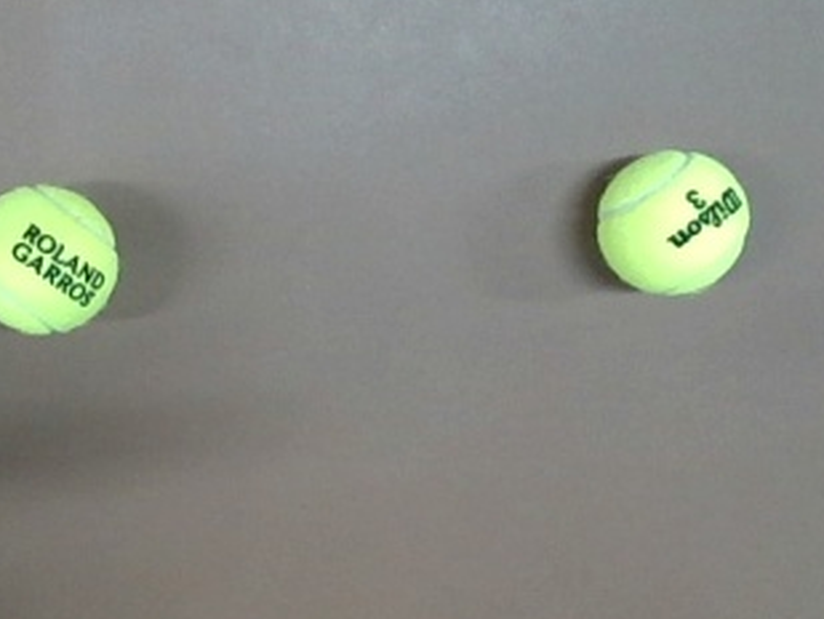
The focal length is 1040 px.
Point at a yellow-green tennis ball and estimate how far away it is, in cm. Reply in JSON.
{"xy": [676, 214], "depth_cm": 46.3}
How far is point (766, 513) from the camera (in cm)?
56.8
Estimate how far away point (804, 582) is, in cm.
58.1
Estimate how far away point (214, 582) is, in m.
0.555
